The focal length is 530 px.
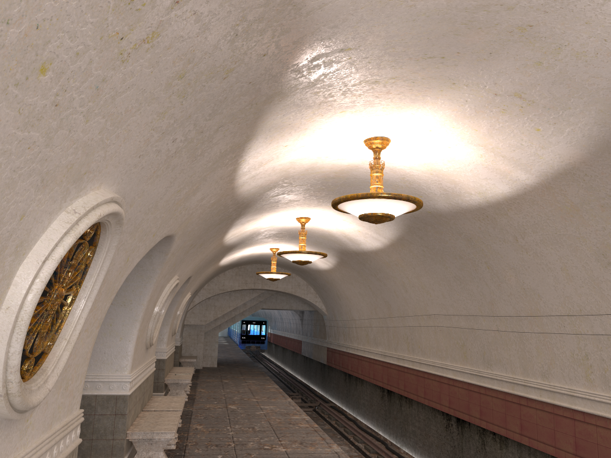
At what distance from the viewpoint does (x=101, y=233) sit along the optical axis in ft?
10.1

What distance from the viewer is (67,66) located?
5.55 feet

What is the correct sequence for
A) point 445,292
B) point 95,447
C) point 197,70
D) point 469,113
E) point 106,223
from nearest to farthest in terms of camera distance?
point 197,70 → point 106,223 → point 469,113 → point 95,447 → point 445,292

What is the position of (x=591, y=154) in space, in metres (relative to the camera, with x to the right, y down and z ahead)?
(2.62, -0.68, 4.85)

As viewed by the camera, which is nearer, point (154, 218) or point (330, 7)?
point (330, 7)

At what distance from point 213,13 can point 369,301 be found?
12666mm

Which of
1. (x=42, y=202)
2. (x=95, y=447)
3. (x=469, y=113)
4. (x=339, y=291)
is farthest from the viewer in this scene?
(x=339, y=291)

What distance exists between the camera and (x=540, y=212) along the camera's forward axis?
611cm

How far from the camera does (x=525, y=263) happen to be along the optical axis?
7054mm

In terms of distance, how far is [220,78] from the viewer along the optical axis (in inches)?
117

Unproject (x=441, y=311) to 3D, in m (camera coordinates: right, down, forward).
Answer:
(2.64, 1.60, 10.23)

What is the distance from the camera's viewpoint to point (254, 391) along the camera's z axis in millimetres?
14613

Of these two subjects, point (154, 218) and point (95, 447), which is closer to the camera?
point (154, 218)

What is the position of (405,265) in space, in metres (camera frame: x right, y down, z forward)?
(2.03, 0.74, 10.72)

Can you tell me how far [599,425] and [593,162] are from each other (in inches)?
132

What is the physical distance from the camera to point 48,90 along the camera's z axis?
5.50 ft

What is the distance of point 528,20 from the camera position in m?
3.54

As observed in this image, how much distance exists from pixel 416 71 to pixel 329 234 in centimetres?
782

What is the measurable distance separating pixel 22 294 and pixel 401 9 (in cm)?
264

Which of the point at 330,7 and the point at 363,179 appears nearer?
the point at 330,7

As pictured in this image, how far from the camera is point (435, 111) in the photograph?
5.09m

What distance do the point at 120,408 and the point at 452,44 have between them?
5.77m

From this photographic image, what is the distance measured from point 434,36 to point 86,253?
8.93 ft
